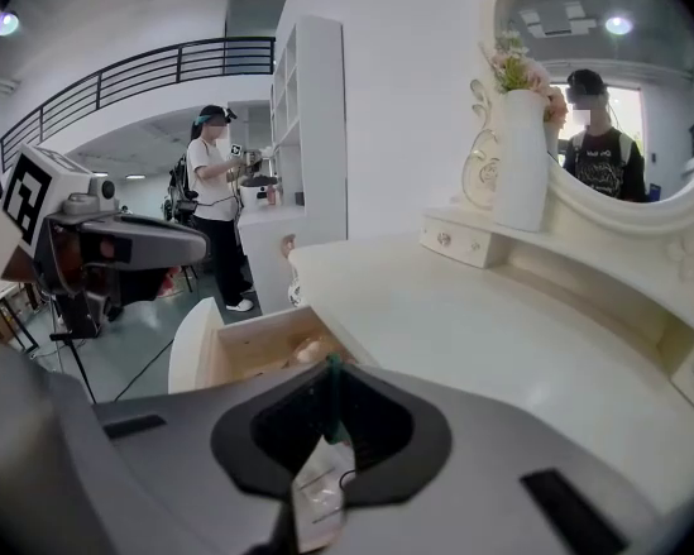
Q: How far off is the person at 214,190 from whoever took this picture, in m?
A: 1.153
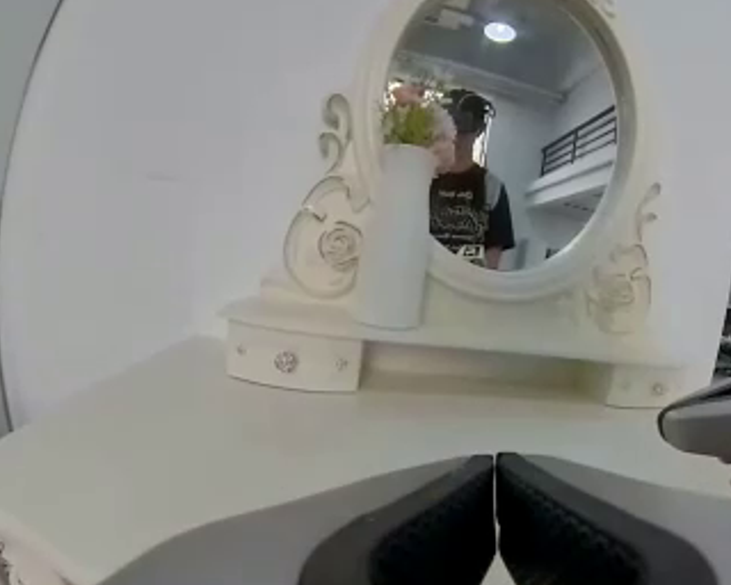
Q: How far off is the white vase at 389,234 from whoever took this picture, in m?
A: 0.448
